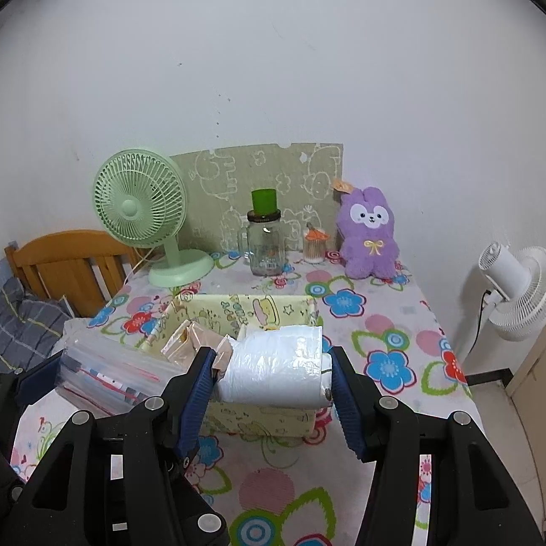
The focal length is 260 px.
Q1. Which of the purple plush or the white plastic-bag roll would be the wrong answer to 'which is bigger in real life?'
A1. the white plastic-bag roll

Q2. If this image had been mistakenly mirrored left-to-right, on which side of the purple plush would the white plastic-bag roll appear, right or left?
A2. right

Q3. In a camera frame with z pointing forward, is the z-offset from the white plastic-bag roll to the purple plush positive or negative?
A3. positive

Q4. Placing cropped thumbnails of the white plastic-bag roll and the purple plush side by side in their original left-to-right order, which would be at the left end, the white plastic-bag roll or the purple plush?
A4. the white plastic-bag roll

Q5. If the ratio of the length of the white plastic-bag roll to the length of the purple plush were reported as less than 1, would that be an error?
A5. no

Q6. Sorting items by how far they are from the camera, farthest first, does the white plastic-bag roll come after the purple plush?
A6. yes

